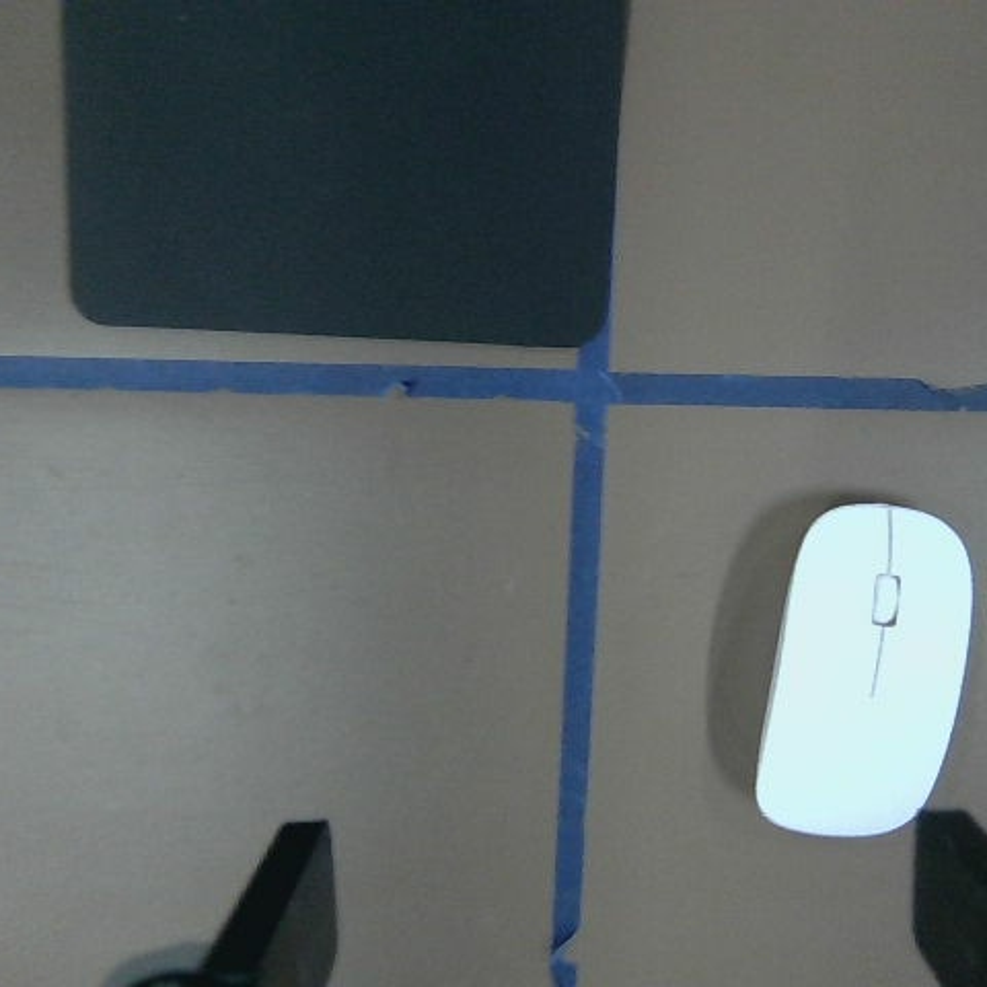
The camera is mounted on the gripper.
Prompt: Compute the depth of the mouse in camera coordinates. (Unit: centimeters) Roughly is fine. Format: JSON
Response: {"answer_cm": 29}

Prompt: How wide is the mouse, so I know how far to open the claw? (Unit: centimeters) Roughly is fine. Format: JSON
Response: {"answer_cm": 6}

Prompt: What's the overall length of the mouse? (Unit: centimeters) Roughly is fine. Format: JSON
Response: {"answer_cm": 11}

